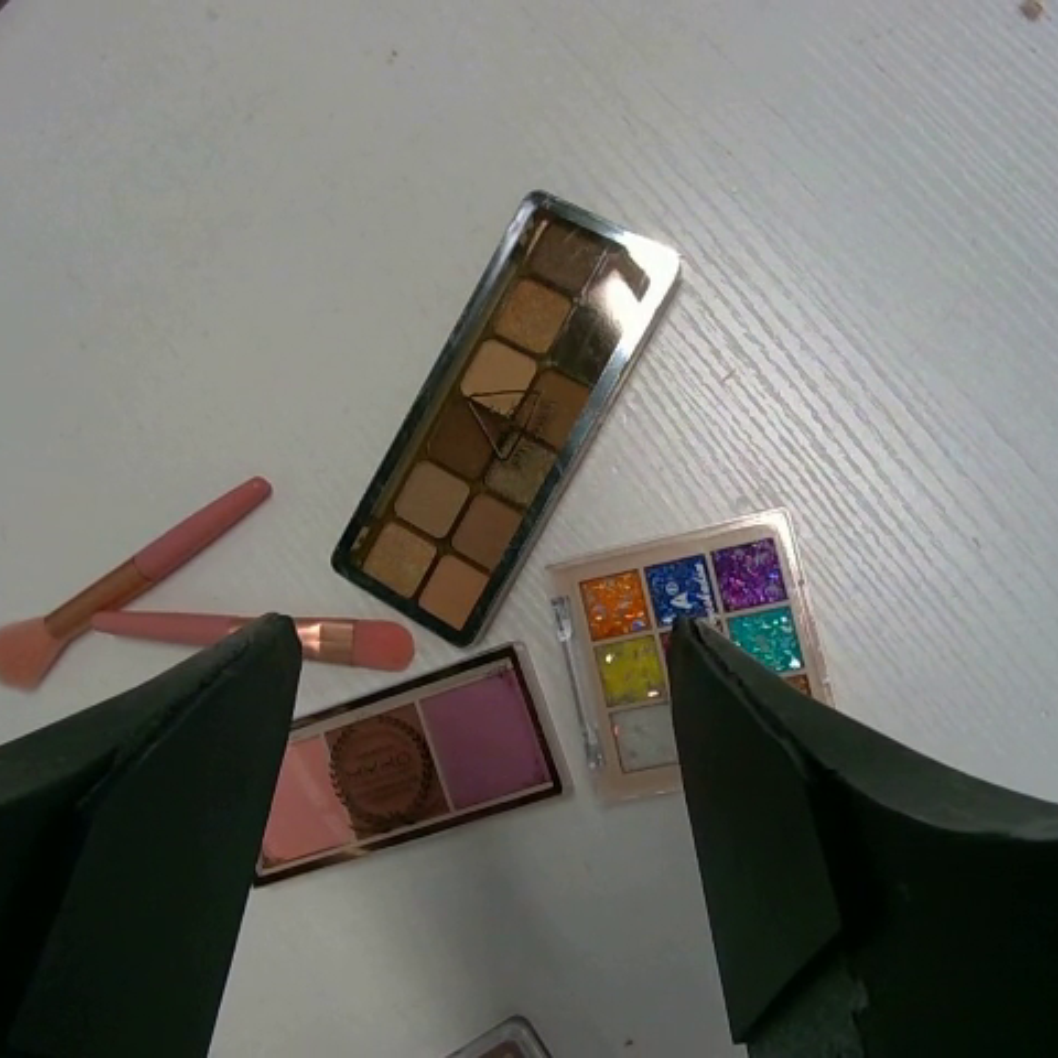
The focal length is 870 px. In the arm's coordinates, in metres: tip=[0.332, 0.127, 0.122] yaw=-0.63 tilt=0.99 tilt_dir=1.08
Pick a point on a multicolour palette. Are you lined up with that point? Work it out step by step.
Multicolour palette: at (631, 671)
Where the gripper would land, going straight down: (572, 629)
Offset right in the image ~ 0.017 m
Offset up in the image ~ -0.011 m
Image right, in the arm's axes = (cos(yaw), sin(yaw)) = (cos(-0.63), sin(-0.63)) = (0.808, -0.589)
Image up, in the arm's axes = (-sin(yaw), cos(yaw)) = (0.589, 0.808)
Move = offset right * image right + offset up * image up = 0.017 * (0.808, -0.589) + (-0.011) * (0.589, 0.808) = (0.007, -0.019) m
Goal = tip + move = (0.332, 0.127) + (0.007, -0.019) = (0.339, 0.108) m
Length of the move = sqrt(0.007**2 + (-0.019)**2) = 0.02025 m
Lined up (within 0.02 m)? 0.02025 >= 0.02, so no
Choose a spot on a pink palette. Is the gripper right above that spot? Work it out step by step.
Pink palette: at (404, 787)
Where the gripper would land, going straight down: (572, 629)
Offset right in the image ~ -0.051 m
Offset up in the image ~ -0.047 m
Image right, in the arm's axes = (cos(yaw), sin(yaw)) = (cos(-0.63), sin(-0.63)) = (0.808, -0.589)
Image up, in the arm's axes = (-sin(yaw), cos(yaw)) = (0.589, 0.808)
Move = offset right * image right + offset up * image up = -0.051 * (0.808, -0.589) + (-0.047) * (0.589, 0.808) = (-0.069, -0.008) m
Goal = tip + move = (0.332, 0.127) + (-0.069, -0.008) = (0.263, 0.119) m
Length of the move = sqrt((-0.069)**2 + (-0.008)**2) = 0.069 m
Lined up (within 0.02 m)? 0.069 >= 0.02, so no
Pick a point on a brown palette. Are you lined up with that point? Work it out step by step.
Brown palette: at (508, 419)
Where the gripper would land, going straight down: (572, 629)
Offset right in the image ~ -0.020 m
Offset up in the image ~ 0.062 m
Image right, in the arm's axes = (cos(yaw), sin(yaw)) = (cos(-0.63), sin(-0.63)) = (0.808, -0.589)
Image up, in the arm's axes = (-sin(yaw), cos(yaw)) = (0.589, 0.808)
Move = offset right * image right + offset up * image up = -0.020 * (0.808, -0.589) + 0.062 * (0.589, 0.808) = (0.020, 0.062) m
Goal = tip + move = (0.332, 0.127) + (0.020, 0.062) = (0.352, 0.189) m
Length of the move = sqrt(0.020**2 + 0.062**2) = 0.065 m
Lined up (within 0.02 m)? 0.065 >= 0.02, so no
